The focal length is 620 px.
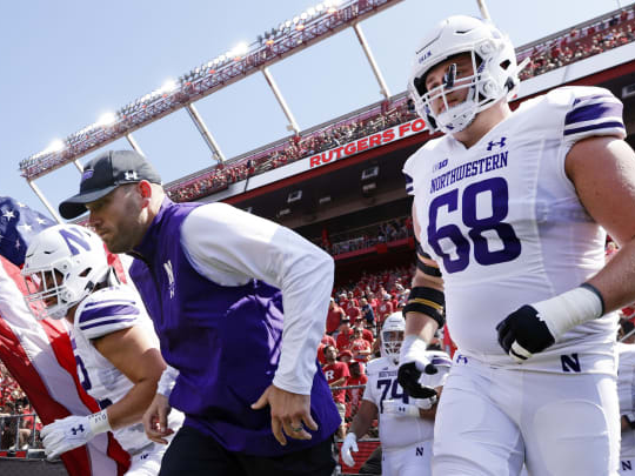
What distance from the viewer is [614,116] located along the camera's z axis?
1880 mm

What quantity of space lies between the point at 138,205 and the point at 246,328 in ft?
2.16

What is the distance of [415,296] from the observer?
261cm

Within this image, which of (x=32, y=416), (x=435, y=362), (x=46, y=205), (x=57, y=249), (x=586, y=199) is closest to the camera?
(x=586, y=199)

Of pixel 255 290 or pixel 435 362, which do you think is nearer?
pixel 255 290

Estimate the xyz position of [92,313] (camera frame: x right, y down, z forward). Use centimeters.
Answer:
(-101, 34, 274)

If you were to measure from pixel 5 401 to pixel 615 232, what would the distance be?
1777cm

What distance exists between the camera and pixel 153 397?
2679mm

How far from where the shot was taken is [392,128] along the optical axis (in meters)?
21.3

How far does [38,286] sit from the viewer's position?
3.33 meters

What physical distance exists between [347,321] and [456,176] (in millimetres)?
11929

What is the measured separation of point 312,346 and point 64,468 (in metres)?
3.35

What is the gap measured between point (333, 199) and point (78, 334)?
23685 mm

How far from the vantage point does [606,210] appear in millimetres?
1807

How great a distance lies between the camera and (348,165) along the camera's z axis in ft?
75.6

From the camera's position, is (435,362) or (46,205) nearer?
(435,362)

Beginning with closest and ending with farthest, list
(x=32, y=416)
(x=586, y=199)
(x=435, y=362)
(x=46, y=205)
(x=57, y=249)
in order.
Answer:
(x=586, y=199)
(x=57, y=249)
(x=435, y=362)
(x=32, y=416)
(x=46, y=205)

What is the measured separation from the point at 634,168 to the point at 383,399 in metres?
3.60

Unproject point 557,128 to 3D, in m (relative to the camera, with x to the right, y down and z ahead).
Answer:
(0.74, -0.34, 1.95)

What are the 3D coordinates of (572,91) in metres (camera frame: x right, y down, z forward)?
(0.79, -0.46, 1.99)

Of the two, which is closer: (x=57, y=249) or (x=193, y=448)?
(x=193, y=448)

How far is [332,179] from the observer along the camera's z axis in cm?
2498

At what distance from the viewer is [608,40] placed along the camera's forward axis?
1882 centimetres
